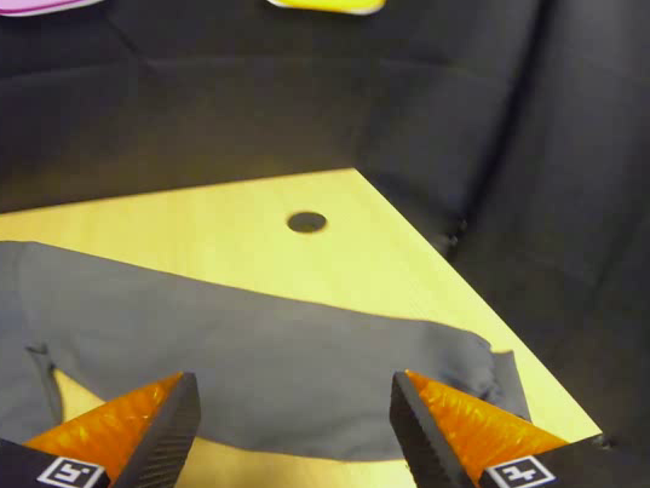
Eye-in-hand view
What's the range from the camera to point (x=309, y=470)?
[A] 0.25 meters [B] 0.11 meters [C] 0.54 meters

A

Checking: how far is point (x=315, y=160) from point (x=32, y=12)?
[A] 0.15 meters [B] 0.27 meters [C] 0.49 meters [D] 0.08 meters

C

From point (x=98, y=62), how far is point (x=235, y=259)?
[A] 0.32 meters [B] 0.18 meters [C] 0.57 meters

A

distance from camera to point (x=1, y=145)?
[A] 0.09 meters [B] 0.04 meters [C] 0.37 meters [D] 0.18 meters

C

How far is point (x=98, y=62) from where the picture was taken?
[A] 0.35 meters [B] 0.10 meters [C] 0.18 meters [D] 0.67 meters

A

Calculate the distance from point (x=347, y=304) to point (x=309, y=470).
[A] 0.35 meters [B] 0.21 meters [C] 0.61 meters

B

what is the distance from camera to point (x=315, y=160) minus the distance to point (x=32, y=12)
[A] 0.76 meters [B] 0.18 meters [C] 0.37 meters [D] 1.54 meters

C

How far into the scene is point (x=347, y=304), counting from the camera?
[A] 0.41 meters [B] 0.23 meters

A

